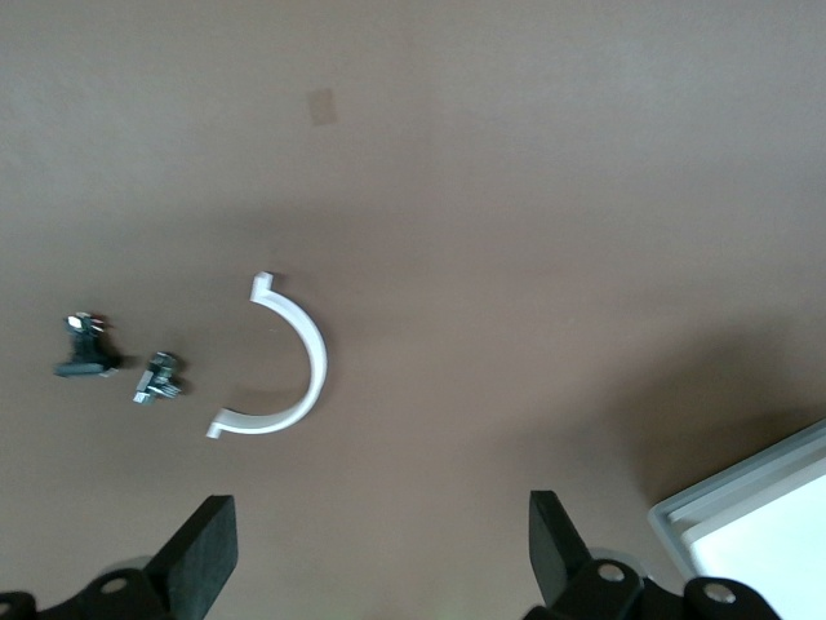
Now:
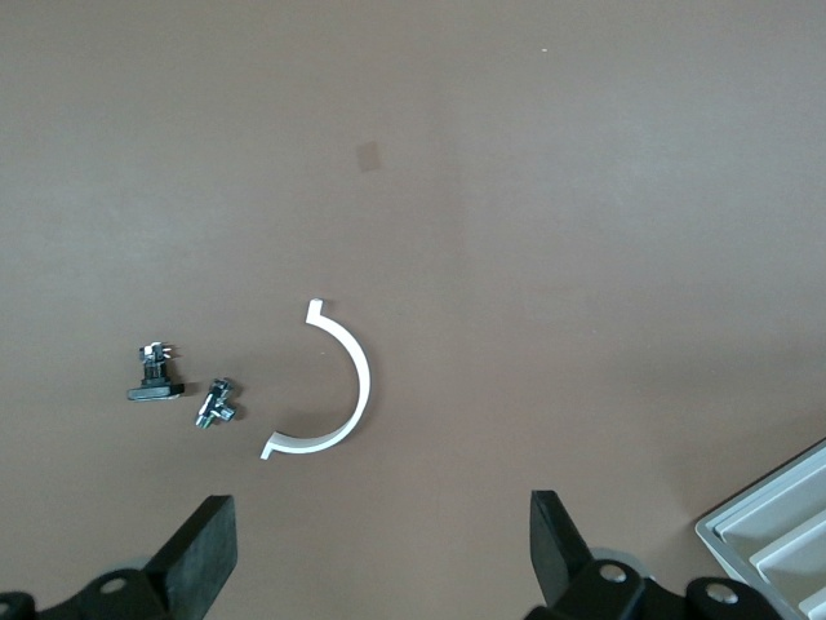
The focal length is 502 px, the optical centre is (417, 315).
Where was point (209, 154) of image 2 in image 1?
[127, 93]
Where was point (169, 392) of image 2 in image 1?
[103, 367]
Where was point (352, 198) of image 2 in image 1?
[304, 157]
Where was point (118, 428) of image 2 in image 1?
[50, 400]
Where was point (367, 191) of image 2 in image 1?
[321, 150]
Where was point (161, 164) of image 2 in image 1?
[68, 102]
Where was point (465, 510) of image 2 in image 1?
[423, 490]
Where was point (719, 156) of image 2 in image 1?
[735, 130]
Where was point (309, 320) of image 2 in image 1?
[255, 299]
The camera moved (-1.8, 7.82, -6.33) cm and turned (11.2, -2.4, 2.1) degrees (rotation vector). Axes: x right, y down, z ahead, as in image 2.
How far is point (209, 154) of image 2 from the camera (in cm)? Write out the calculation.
Match in image 1: (127, 93)
Lens distortion: small
Corrected for the turn = (127, 93) rotated by (-11.2, 2.4, -2.1) degrees = (165, 215)
Shift in y = 215 - 154 = 61 px
Pixels from centre = 215 - 315 = -100 px
Depth = (focal length · move down - pixels from centre · move ahead) / shift = (502 · 7.82 - (-100) · (-6.33)) / 61 = (3925.64 - 633) / 61 = 3292.64 / 61 = 54.0 cm
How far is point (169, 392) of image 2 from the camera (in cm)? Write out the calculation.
Match in image 1: (103, 367)
Lens distortion: small
Corrected for the turn = (103, 367) rotated by (-11.2, 2.4, -2.1) degrees = (123, 478)
Shift in y = 478 - 392 = 86 px
Pixels from centre = 478 - 315 = 163 px
Depth = (focal length · move down - pixels from centre · move ahead) / shift = (502 · 7.82 - 163 · (-6.33)) / 86 = (3925.64 - (-1031.79)) / 86 = 4957.43 / 86 = 57.6 cm
